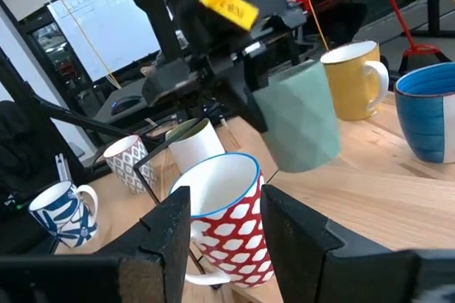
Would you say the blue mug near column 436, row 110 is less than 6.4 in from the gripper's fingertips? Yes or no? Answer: no
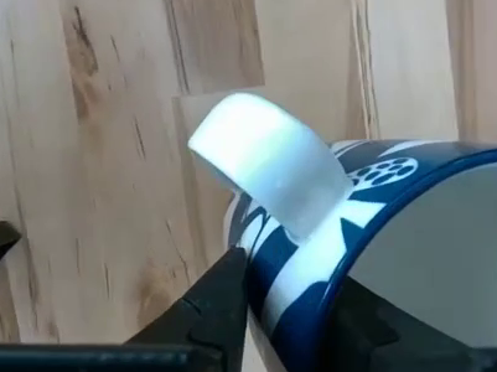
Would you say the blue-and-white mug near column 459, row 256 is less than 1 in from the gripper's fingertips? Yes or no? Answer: no
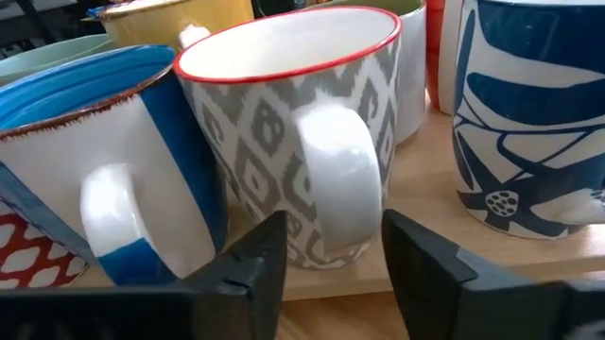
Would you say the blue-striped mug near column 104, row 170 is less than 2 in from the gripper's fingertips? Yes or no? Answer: no
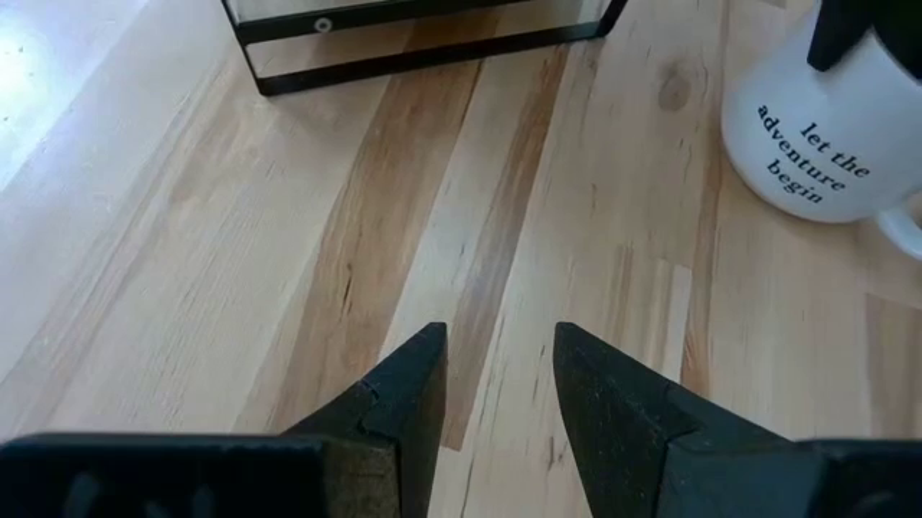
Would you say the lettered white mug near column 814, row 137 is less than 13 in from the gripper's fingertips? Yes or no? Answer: yes
